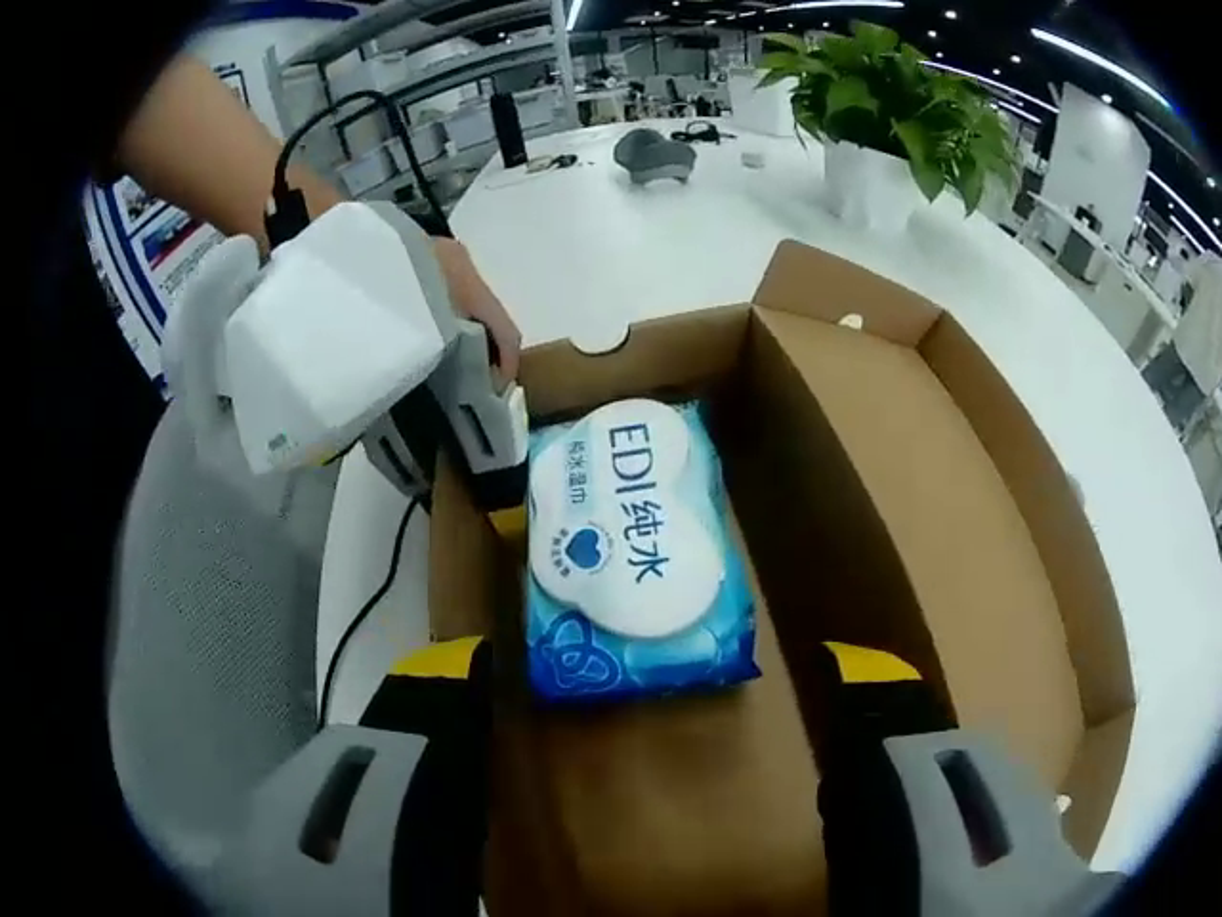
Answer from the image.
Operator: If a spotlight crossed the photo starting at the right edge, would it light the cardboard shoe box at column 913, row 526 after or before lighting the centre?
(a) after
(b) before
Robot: (b) before
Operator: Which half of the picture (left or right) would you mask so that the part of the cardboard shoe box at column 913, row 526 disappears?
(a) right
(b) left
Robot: (a) right
